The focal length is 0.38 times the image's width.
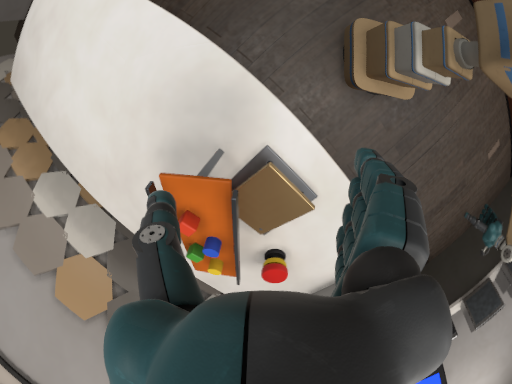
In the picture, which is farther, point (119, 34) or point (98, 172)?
point (98, 172)

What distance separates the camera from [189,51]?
0.35 metres

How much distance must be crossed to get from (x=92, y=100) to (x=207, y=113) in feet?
1.36

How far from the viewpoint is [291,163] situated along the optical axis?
0.48m

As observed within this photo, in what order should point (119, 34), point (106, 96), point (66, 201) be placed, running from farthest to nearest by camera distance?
point (66, 201), point (106, 96), point (119, 34)

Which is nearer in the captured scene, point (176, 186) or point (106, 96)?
point (176, 186)

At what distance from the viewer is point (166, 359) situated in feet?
0.07

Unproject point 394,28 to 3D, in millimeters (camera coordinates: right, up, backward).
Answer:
(685, 809, -527)

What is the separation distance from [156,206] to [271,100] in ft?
1.18

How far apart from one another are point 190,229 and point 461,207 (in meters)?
3.01

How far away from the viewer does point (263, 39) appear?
3.332 feet

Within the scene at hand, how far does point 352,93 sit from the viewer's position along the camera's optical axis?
1139 millimetres

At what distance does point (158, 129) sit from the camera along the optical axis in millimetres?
454

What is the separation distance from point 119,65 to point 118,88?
2.70 inches

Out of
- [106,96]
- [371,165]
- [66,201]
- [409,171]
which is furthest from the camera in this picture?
[409,171]

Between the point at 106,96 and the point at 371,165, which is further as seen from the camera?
the point at 106,96

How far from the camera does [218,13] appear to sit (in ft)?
3.02

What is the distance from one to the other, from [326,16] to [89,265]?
2000 mm

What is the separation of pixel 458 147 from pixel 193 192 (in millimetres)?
2372

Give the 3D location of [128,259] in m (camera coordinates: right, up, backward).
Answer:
(-0.651, -0.345, -0.796)

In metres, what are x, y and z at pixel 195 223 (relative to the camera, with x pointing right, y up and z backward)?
(-0.113, -0.059, -0.345)

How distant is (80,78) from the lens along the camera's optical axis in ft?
1.20

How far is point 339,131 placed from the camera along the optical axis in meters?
1.30
